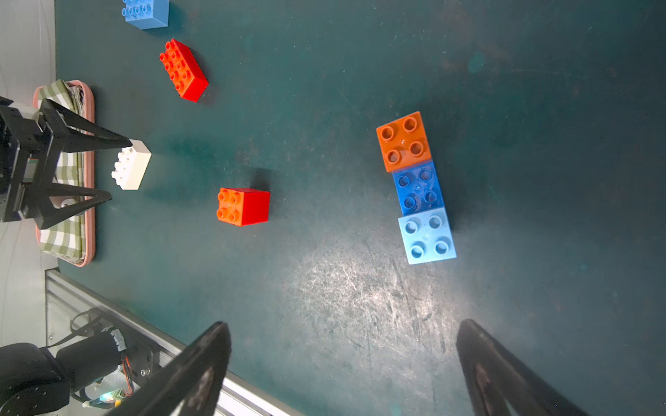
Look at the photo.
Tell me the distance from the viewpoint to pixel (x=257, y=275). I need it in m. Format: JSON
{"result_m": 0.275}
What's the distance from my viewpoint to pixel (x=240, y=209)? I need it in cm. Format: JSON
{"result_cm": 23.3}
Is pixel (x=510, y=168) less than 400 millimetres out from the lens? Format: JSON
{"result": true}
